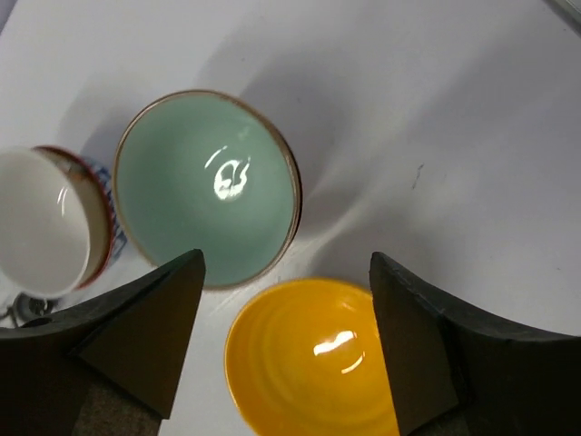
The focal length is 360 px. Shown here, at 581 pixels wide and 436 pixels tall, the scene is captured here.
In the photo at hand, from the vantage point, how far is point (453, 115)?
23.2cm

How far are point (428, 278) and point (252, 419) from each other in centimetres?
15.2

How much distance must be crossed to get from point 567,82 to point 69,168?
1.083 ft

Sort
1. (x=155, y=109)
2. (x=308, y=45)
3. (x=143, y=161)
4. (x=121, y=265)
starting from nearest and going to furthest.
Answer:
(x=155, y=109)
(x=143, y=161)
(x=308, y=45)
(x=121, y=265)

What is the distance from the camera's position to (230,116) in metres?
0.218

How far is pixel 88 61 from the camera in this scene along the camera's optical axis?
12.18 inches

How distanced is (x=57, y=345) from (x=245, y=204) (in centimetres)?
19.7

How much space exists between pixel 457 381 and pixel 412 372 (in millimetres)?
29

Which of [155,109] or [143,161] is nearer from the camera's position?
[155,109]

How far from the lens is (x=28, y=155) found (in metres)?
0.256

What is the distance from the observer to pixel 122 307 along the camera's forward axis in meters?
0.086

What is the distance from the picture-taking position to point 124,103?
1.001 feet

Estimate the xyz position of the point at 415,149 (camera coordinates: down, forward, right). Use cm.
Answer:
(-4.5, 24.2, 8.0)

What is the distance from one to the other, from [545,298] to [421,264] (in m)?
0.080

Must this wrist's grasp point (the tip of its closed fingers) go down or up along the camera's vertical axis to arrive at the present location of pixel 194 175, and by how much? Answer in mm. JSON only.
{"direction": "up", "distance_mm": 46}

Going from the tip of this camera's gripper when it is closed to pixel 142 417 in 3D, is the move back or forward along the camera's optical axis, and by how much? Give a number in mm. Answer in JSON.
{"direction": "back", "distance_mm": 56}

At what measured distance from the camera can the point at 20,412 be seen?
0.058 m

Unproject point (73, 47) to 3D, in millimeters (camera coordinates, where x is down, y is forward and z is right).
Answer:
(-149, 312, -198)

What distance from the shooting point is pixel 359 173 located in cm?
25.6

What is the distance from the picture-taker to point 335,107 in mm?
253

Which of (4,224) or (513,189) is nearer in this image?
(513,189)

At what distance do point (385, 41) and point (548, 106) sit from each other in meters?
0.109

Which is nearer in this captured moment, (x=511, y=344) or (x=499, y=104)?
(x=511, y=344)

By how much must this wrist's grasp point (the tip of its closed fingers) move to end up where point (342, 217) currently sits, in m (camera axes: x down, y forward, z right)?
(-0.017, 0.116, 0.039)

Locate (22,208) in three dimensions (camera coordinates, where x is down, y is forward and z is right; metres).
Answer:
(-0.006, 0.299, -0.233)

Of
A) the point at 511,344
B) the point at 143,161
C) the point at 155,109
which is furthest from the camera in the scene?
the point at 143,161

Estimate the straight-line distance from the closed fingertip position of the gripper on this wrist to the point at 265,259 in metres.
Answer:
0.070
